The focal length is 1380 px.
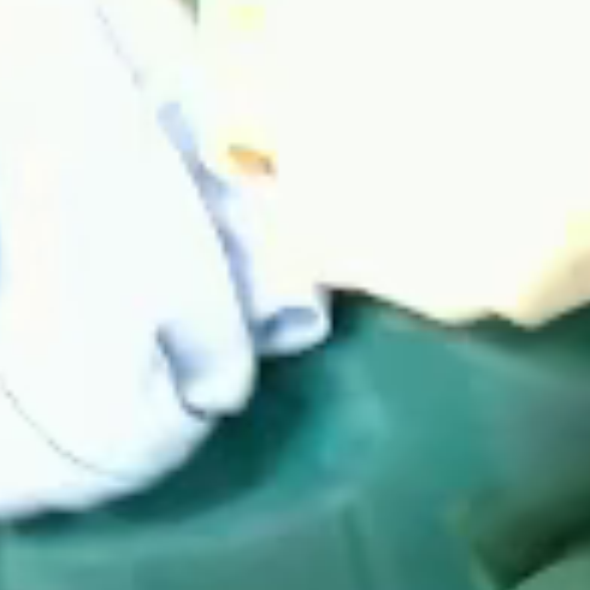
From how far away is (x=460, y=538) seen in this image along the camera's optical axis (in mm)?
389

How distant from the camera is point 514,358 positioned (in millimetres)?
404

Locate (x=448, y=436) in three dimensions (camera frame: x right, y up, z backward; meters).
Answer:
(0.045, -0.042, -0.407)

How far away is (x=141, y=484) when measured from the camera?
451 mm

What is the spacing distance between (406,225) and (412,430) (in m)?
0.068

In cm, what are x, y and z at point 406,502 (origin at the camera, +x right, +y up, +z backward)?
(3.3, -6.1, -40.7)

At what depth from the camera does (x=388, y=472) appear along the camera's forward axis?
41.6 cm

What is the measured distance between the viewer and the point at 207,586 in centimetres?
44.3

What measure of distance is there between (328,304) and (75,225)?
0.083m

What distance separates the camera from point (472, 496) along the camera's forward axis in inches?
15.47

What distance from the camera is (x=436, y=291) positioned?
1.272 feet

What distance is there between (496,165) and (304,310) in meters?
0.106

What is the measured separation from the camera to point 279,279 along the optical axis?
0.437 meters

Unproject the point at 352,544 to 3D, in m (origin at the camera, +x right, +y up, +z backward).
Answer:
(0.017, -0.075, -0.413)

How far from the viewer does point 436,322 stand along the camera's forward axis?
429mm
